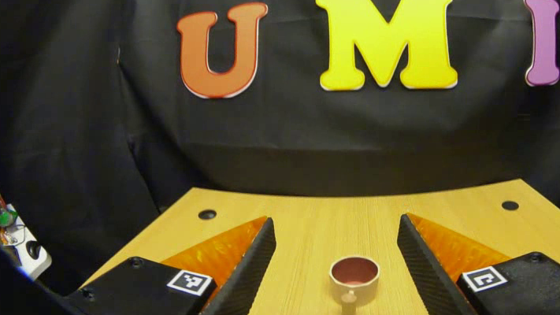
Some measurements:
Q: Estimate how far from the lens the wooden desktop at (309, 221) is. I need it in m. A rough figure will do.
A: 0.58
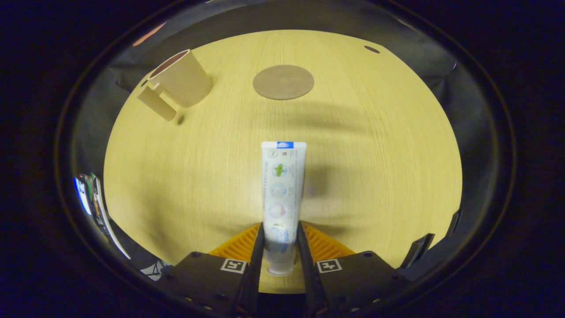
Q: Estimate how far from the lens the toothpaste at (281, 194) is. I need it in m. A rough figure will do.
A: 0.11
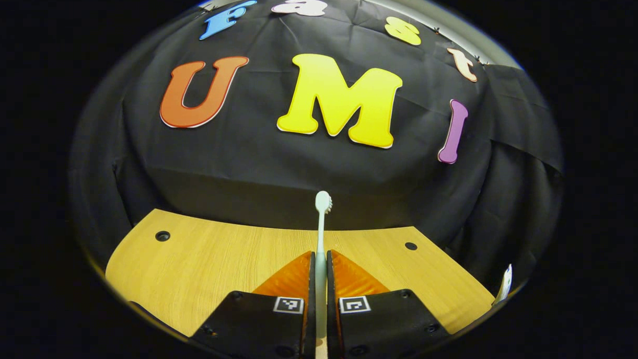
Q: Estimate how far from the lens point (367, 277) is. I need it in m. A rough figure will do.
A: 0.09
